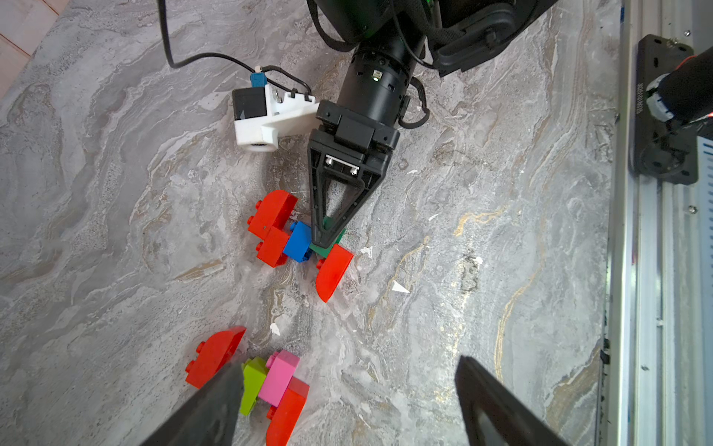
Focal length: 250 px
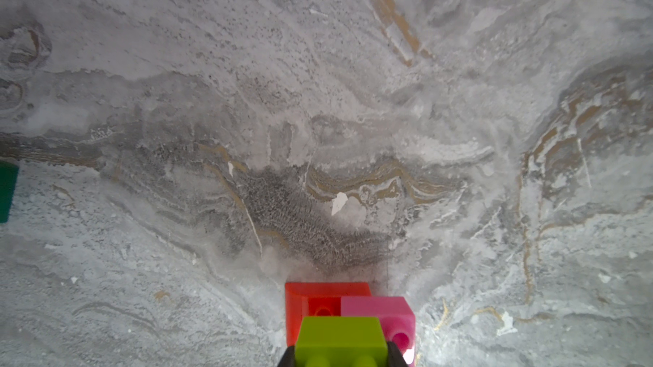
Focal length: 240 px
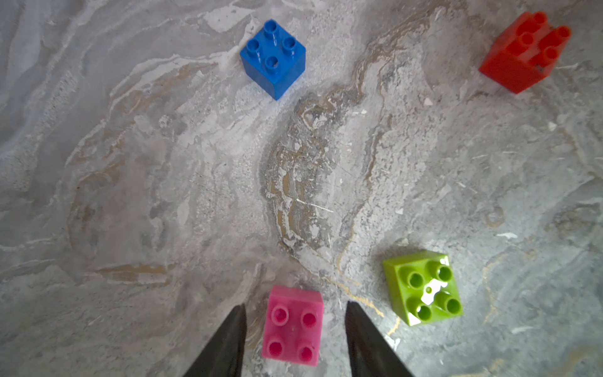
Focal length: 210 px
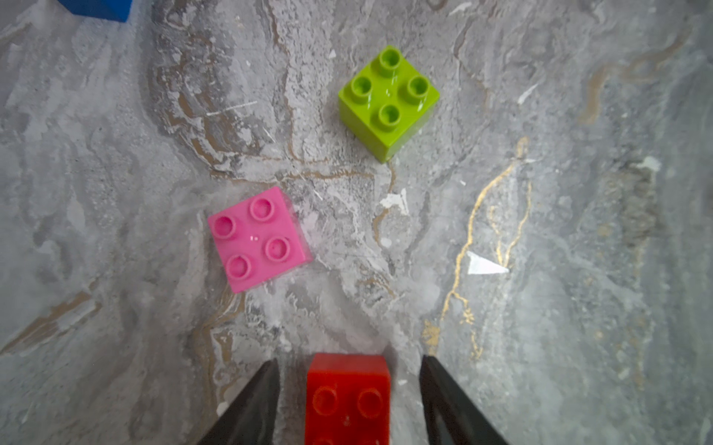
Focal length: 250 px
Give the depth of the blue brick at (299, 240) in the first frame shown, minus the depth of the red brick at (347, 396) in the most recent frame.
5.4 inches
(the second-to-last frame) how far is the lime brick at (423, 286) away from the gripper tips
2.9 inches
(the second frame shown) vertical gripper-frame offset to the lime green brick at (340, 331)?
Up by 0.8 inches
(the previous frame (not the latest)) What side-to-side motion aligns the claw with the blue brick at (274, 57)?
Left by 0.5 inches
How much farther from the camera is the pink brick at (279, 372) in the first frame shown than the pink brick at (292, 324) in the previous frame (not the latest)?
3.7 inches
